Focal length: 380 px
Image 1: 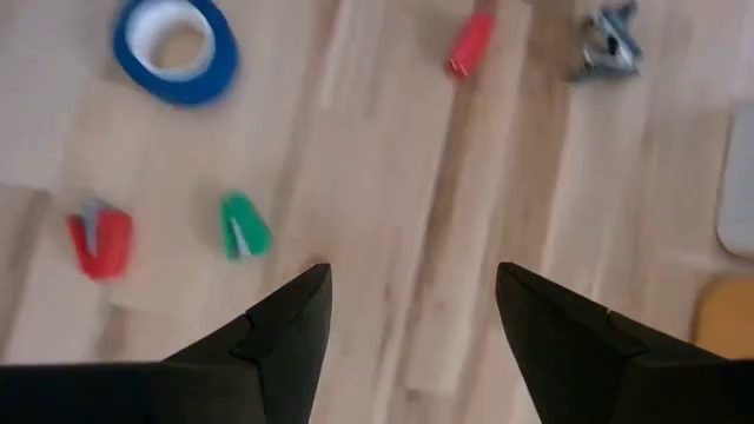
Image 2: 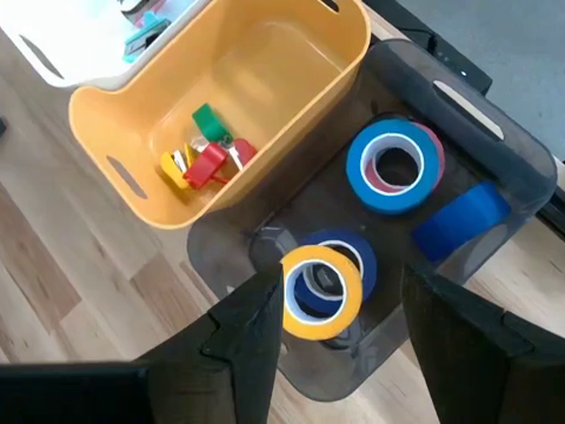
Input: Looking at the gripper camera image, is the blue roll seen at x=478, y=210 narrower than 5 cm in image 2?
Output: Yes.
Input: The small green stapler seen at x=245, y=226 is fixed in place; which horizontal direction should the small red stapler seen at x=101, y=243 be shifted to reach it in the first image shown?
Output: Right.
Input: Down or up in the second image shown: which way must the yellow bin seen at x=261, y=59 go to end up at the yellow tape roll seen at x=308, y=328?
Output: Down.
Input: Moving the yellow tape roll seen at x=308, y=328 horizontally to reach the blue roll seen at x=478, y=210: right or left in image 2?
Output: Right.
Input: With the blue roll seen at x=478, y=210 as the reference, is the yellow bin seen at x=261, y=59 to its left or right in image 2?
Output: Left.
